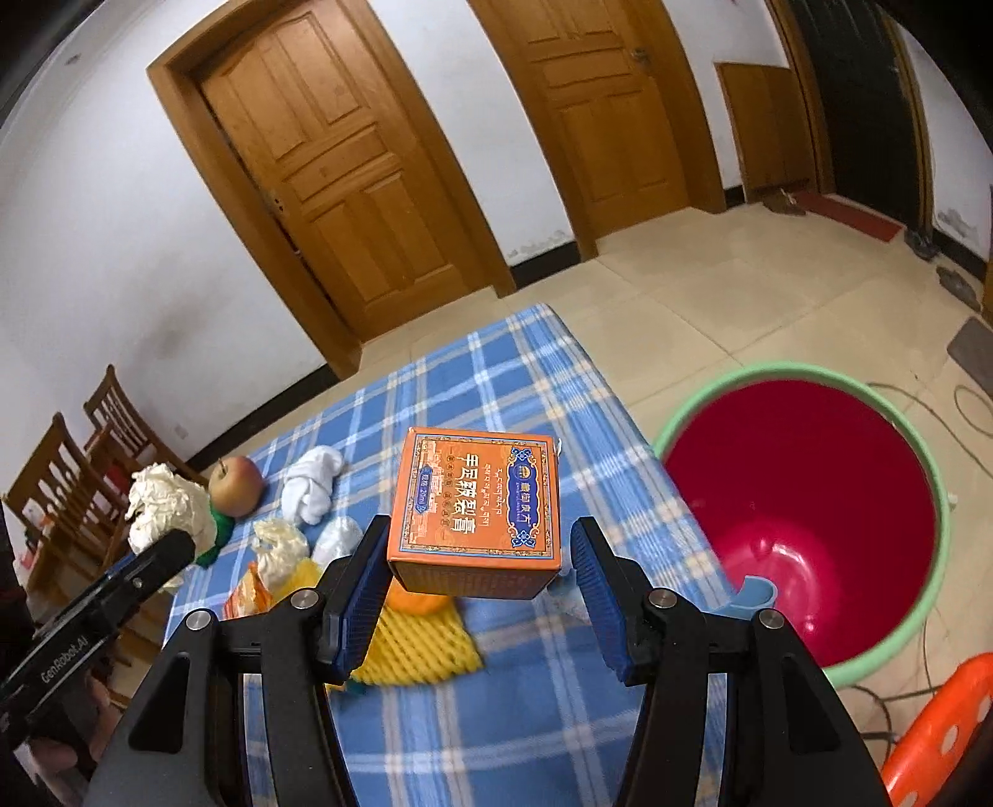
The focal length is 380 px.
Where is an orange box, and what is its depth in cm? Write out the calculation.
Pixel: (473, 527)
Endpoints: (393, 508), (558, 519)
Span in pixels = sqrt((558 - 393)**2 + (519 - 508)**2) = 165 px
Actual span ~ 4.6 cm
Depth = focal length * actual span / span in pixels = 380 * 4.6 / 165 = 10.6 cm
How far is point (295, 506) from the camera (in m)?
0.301
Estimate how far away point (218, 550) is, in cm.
34.9
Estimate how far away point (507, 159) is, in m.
1.348
